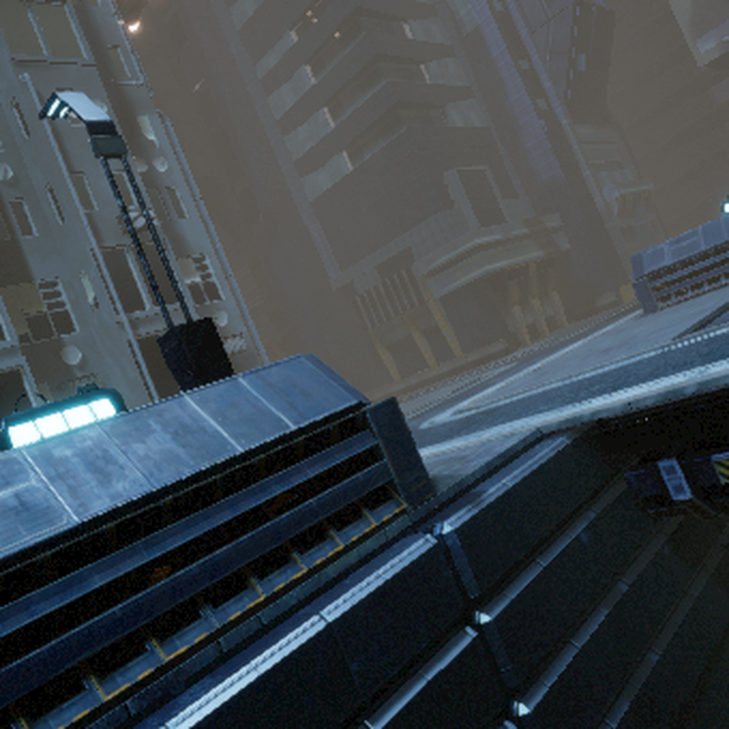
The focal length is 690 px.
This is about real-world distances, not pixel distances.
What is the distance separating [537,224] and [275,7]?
20273mm

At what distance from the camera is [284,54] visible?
41409 millimetres

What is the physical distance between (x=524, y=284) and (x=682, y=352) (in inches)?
1155

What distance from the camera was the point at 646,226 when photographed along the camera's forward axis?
148ft

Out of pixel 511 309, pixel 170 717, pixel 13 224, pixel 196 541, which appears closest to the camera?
pixel 170 717

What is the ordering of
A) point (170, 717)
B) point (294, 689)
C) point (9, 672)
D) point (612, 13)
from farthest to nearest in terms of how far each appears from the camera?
point (612, 13)
point (294, 689)
point (170, 717)
point (9, 672)

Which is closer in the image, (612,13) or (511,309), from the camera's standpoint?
(511,309)

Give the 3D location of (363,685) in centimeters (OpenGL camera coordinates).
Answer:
(-2, -259, -554)

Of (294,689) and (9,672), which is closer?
(9,672)

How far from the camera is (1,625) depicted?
430 centimetres

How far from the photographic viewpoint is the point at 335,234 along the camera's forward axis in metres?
42.4

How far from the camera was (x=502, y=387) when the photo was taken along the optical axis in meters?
18.1

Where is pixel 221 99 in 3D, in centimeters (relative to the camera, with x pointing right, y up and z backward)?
(-885, 1623, -4163)

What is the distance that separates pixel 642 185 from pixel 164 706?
157 ft

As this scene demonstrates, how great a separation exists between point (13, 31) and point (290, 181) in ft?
73.7

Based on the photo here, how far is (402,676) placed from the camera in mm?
6118

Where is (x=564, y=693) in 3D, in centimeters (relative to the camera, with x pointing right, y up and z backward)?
(205, -341, -725)

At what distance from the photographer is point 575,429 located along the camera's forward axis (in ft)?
30.1

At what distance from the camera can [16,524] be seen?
4706 millimetres

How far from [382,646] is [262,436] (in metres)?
2.10

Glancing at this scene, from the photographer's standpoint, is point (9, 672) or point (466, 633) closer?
point (9, 672)

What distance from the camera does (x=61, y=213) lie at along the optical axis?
21344mm

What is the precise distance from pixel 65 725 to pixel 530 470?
5.50 m
